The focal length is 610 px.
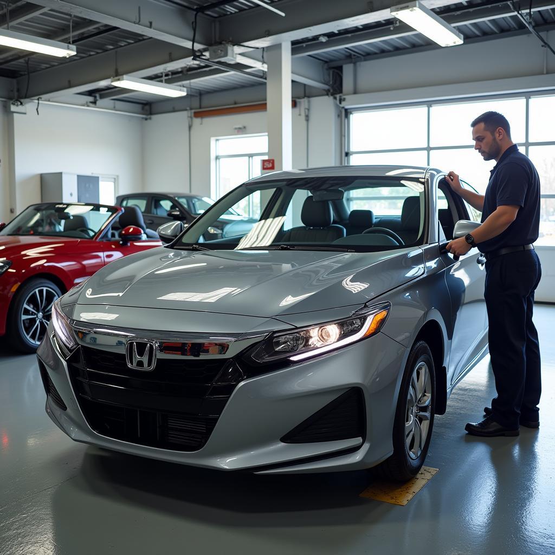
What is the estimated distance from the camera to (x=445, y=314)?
2787 mm

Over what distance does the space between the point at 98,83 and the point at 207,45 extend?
132 inches

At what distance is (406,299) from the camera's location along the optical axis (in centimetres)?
238

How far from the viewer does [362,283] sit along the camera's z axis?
2.30 m

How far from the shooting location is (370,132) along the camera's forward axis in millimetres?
11828

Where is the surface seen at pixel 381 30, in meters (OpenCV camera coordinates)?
(1.57, -3.73, 9.26)

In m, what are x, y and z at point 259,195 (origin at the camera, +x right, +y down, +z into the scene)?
(-0.11, -0.50, 3.74)

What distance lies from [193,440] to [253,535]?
1.26 ft

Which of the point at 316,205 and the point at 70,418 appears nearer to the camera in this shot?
the point at 70,418

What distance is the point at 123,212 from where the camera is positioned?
6.14m

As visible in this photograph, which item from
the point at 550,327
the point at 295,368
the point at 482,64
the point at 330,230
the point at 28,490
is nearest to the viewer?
the point at 295,368

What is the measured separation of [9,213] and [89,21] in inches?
224

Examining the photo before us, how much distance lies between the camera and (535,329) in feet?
10.9

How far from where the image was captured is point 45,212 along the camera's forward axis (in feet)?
19.9

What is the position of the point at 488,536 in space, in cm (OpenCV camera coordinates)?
(73, 90, 212)

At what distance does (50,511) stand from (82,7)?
6632mm

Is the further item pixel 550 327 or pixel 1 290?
pixel 550 327

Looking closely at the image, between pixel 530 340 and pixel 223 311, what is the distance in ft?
6.37

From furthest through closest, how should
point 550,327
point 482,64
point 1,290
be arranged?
point 482,64, point 550,327, point 1,290

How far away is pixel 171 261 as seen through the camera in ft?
9.23

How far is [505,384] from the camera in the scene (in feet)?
10.2

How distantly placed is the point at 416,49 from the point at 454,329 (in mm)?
9055

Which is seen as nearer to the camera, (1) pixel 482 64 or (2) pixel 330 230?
(2) pixel 330 230
